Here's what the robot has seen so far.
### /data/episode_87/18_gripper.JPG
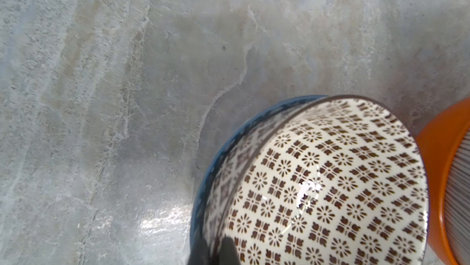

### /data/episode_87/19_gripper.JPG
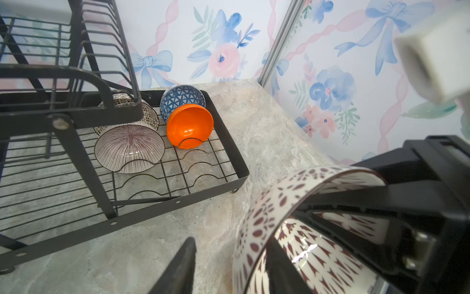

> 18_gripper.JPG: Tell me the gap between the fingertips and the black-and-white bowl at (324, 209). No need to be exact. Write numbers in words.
Three inches.
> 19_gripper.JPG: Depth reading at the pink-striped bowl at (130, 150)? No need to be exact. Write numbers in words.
Fourteen inches.
